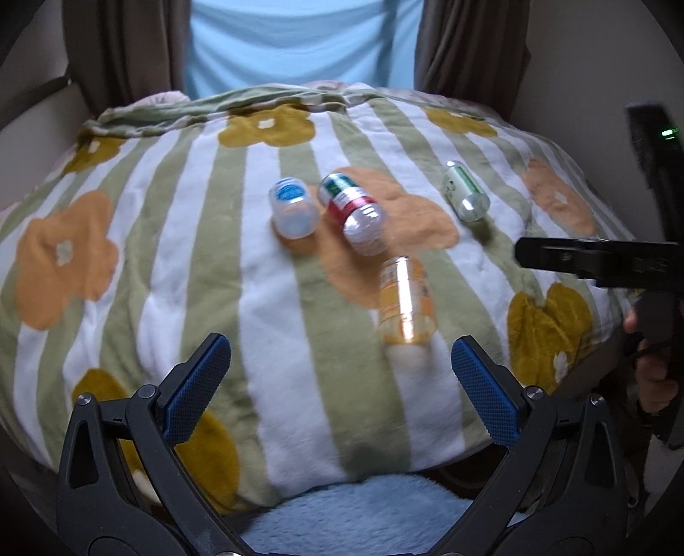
Input: depth check: the pale blue drape at x=299, y=43 beyond the blue cup at x=293, y=208?
Output: yes
Input: Estimate depth: the spot at pixel x=257, y=103. No need to be exact.
Output: 25 inches
Input: Please compute the straight-line distance between the pale blue drape at x=299, y=43 and the blue cup at x=293, y=208. No need to be exact.
Output: 41 inches
Input: For this image, determine the depth of the spot at pixel x=415, y=201. No need to be exact.
Output: 17 inches
Input: Give me the direct distance from the spot at pixel x=350, y=206 to the spot at pixel x=540, y=195. No need to be exact.
Output: 21 inches
Input: What is the distance between the spot at pixel x=142, y=138 and the spot at pixel x=360, y=428, measured point to point? No need to be exact.
Output: 32 inches
Input: Is the spot at pixel x=142, y=138 or is the spot at pixel x=360, y=428 the farther one from the camera?
Output: the spot at pixel x=142, y=138
Input: What distance separates the spot at pixel x=350, y=206 from the camera? No need to be exact.
Output: 13 inches
